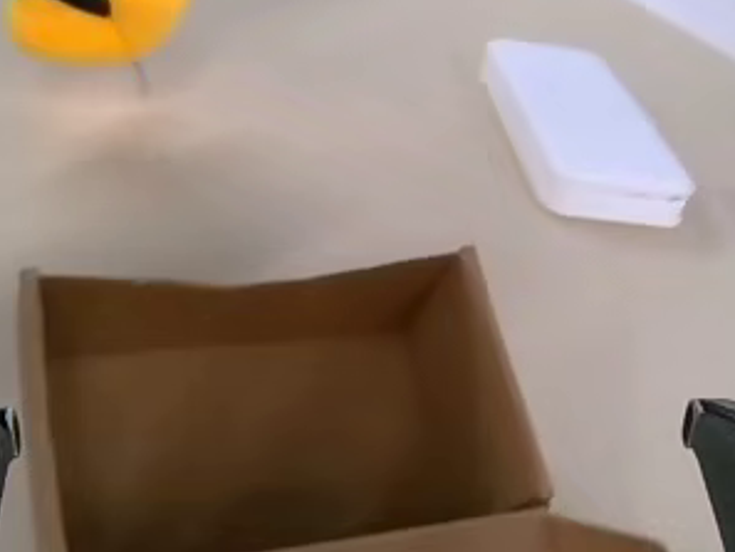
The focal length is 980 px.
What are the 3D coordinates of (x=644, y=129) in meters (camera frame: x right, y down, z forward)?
(0.160, -0.083, 0.583)

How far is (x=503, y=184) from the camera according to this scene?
21.63 inches

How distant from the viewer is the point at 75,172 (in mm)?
478

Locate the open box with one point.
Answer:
(283, 483)

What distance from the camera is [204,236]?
44.9 centimetres

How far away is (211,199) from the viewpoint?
1.571 ft

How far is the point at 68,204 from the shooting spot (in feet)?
1.49

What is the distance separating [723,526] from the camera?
0.322 ft

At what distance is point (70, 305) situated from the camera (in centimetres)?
29.3

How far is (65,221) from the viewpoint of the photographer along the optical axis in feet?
1.45
